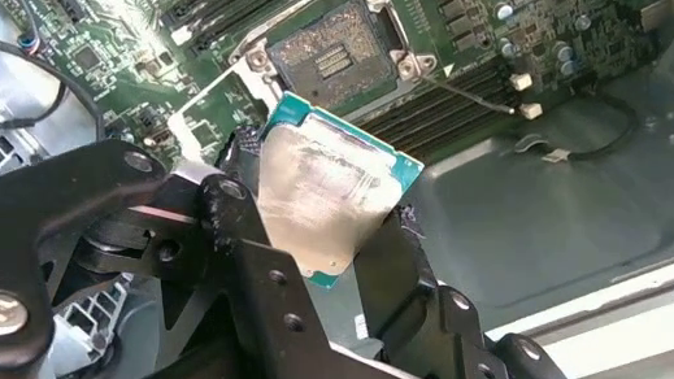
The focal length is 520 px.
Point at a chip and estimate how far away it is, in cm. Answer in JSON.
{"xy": [334, 60], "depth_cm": 29.0}
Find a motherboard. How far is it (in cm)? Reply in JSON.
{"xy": [433, 30], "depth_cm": 28.3}
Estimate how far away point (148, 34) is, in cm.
28.7
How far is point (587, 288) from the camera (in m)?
0.207
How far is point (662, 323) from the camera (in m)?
0.201
